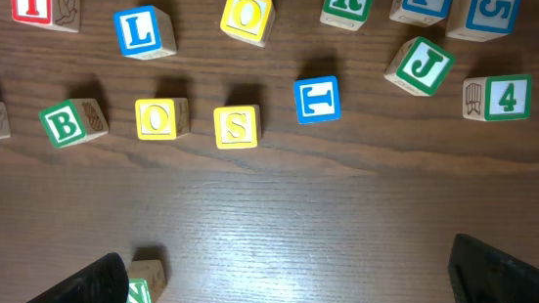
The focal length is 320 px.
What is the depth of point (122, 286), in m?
0.094
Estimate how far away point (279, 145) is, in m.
0.261
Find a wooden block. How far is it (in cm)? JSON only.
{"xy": [44, 3], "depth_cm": 22.2}
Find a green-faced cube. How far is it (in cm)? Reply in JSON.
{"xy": [497, 96], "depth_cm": 21.3}
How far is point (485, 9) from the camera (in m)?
0.204
